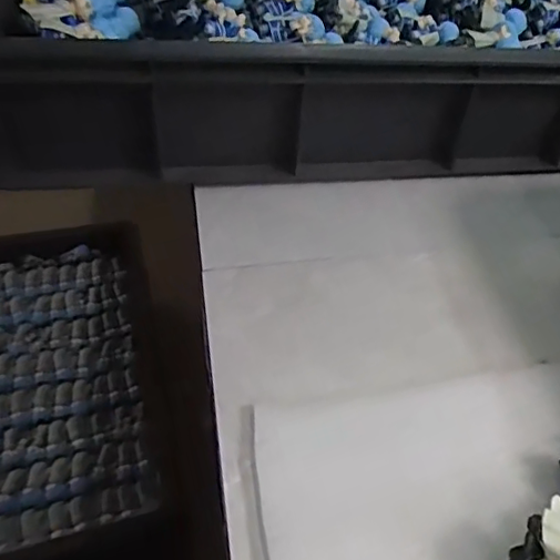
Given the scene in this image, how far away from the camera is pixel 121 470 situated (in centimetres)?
94.4

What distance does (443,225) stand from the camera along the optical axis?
481 mm

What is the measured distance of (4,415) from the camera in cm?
99.9

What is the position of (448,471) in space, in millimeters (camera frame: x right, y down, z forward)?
(96, 108, 350)

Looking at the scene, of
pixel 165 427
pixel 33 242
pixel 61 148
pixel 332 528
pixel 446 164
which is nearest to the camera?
pixel 332 528

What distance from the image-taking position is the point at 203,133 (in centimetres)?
46.5

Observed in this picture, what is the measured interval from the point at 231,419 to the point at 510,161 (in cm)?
33.1

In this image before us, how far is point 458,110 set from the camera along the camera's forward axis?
0.465 meters

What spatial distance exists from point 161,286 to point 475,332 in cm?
85.3

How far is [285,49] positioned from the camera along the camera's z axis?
0.405 meters

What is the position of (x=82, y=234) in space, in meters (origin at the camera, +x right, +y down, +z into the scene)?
(-0.354, -0.087, 1.189)

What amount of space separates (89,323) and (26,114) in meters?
0.725

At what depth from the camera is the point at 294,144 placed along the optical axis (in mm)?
481

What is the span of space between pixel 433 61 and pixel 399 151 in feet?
0.298

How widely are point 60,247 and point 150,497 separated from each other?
1.667ft

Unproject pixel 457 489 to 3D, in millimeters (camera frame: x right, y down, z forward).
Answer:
(99, 115, 344)

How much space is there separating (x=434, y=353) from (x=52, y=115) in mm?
301

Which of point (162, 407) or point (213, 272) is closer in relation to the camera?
point (213, 272)

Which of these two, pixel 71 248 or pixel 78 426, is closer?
pixel 78 426

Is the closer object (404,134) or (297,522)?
(297,522)

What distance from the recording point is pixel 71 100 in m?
0.425

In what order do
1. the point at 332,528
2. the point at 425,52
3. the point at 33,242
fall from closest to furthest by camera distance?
the point at 332,528 < the point at 425,52 < the point at 33,242

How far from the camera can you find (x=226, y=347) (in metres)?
0.400
